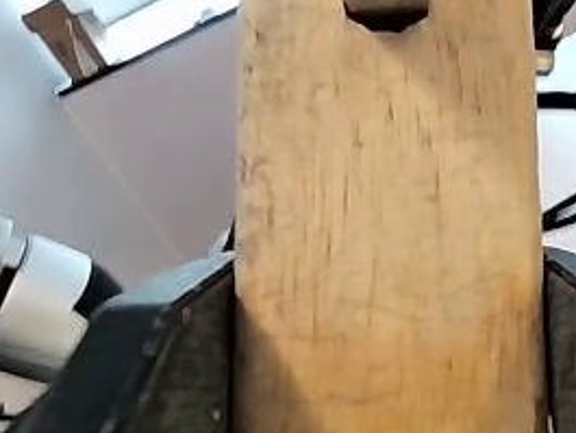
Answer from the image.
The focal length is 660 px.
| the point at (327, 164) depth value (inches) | 3.4 |
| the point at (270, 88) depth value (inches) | 3.6 |
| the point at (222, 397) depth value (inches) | 3.2 |
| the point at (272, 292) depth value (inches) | 3.3 |
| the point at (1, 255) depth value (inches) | 13.6 |
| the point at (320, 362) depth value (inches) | 3.2 |
